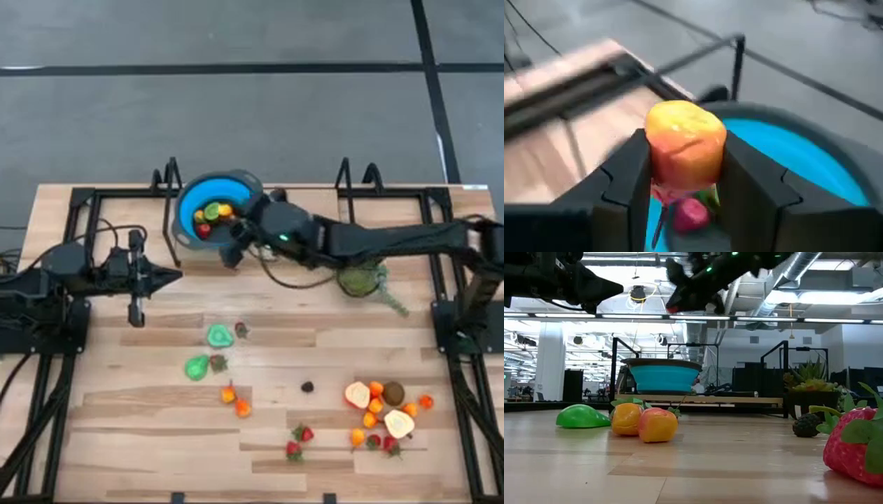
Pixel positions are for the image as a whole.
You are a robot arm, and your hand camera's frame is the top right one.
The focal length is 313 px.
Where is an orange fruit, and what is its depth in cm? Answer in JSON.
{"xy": [684, 143], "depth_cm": 9.0}
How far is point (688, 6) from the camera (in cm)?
299.9
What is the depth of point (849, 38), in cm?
232.5
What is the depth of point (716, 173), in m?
0.094
